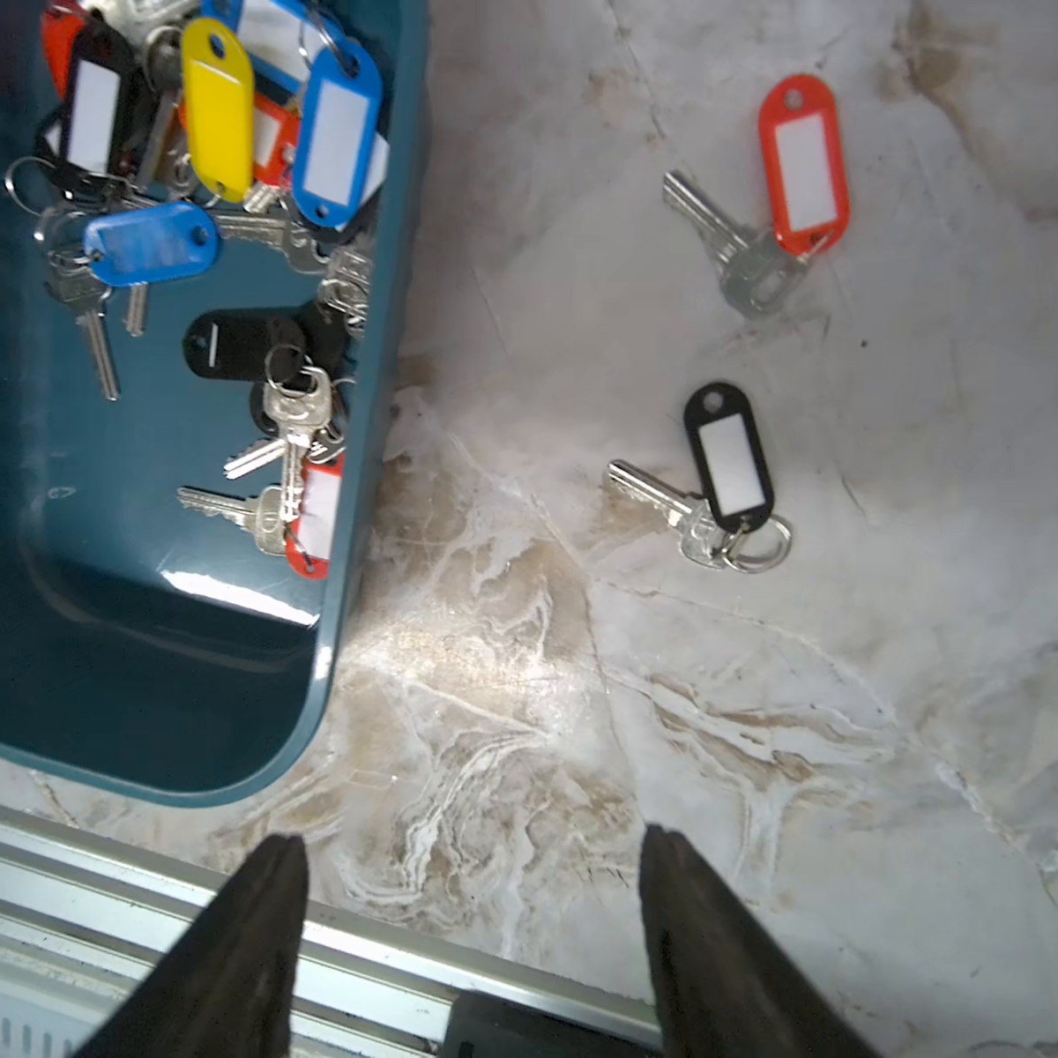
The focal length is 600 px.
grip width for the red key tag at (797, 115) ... 2.3 cm.
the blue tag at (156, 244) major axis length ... 4.8 cm.
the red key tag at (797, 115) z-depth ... 18.1 cm.
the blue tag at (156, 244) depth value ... 20.7 cm.
